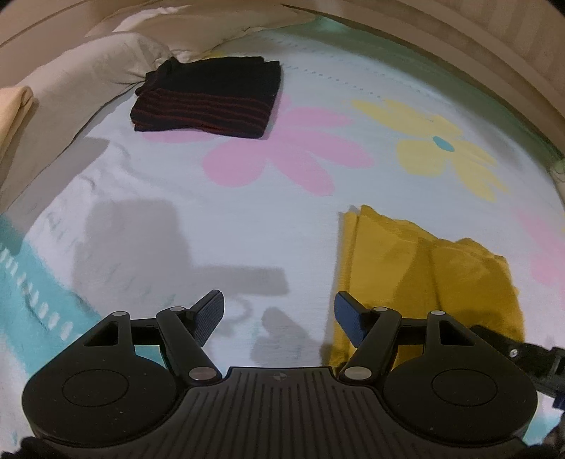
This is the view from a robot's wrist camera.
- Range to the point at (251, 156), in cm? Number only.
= 29.6
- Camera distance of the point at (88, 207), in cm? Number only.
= 22.9
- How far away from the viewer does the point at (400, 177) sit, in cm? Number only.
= 32.0
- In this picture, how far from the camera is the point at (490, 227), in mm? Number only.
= 304
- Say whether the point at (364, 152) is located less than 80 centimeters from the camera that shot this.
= Yes.
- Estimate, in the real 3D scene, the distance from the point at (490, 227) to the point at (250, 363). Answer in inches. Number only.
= 14.7
